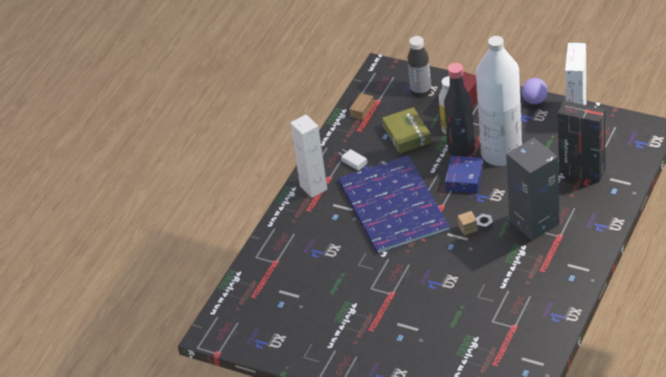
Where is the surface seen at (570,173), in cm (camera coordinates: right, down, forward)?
(50.2, -3.2, 393.3)

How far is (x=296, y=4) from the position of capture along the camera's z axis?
5693 millimetres

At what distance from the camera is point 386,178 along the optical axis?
397.3 cm

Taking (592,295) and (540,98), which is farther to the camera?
(540,98)

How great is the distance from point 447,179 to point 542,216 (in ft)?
0.801

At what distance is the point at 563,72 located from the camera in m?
5.345

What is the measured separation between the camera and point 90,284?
493.0cm

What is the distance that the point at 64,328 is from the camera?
482.6 centimetres

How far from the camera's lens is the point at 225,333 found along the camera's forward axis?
371.8 cm

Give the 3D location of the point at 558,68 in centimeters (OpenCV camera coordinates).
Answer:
(65.0, -34.5, 535.9)

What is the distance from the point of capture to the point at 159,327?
479.7 centimetres

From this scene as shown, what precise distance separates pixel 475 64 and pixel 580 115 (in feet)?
5.285

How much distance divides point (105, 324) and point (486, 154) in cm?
131.6

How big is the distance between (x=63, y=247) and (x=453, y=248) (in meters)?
1.561

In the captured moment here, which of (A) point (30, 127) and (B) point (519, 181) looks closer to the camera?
(B) point (519, 181)

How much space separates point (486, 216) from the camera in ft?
12.646

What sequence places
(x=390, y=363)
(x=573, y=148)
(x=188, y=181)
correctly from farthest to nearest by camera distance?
(x=188, y=181)
(x=573, y=148)
(x=390, y=363)
